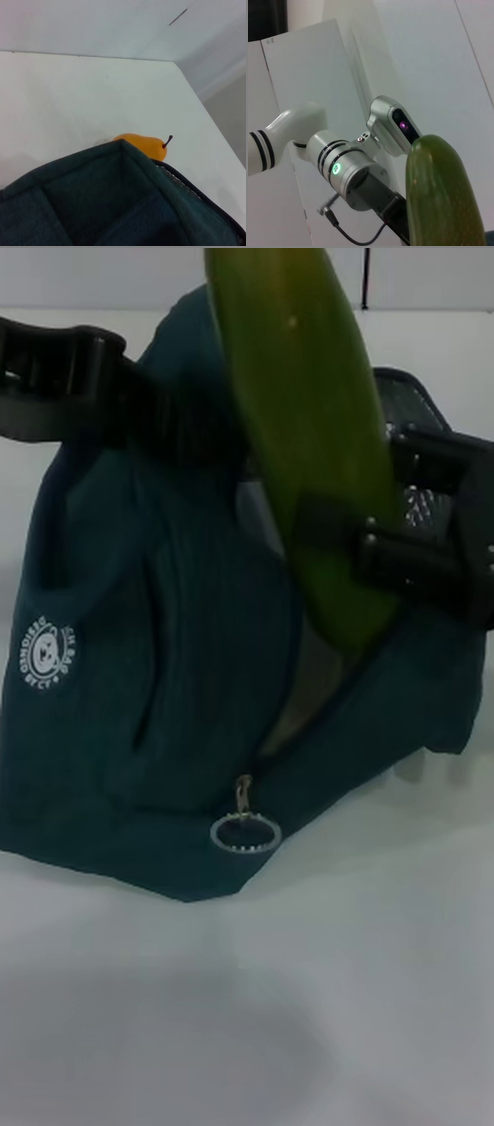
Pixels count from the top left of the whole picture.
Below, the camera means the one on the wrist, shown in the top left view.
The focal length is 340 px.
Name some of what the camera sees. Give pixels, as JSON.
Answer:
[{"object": "pear", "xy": [138, 145]}]

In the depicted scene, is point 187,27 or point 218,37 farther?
point 218,37

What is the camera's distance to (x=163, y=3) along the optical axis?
55.2cm

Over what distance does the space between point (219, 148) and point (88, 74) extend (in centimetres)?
38.3

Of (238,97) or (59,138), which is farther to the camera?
(238,97)

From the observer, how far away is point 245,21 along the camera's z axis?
851 millimetres

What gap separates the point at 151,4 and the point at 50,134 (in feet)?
0.86

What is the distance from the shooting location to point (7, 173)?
36.4cm

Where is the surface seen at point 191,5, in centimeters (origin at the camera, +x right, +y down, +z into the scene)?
(12.2, -20.9, 61.2)

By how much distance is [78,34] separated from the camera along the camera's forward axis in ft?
1.67

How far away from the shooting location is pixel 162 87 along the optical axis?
0.74m

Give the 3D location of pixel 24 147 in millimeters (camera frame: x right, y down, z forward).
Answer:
(-113, 28, 398)

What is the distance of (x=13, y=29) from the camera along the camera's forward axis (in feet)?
1.38

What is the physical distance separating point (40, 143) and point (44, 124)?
30mm

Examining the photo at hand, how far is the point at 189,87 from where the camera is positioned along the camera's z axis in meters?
0.85

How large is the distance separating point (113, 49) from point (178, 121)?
0.21 m

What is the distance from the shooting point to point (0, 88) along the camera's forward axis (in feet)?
1.38

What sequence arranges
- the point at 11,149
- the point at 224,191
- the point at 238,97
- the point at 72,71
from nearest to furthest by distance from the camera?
the point at 11,149, the point at 72,71, the point at 224,191, the point at 238,97
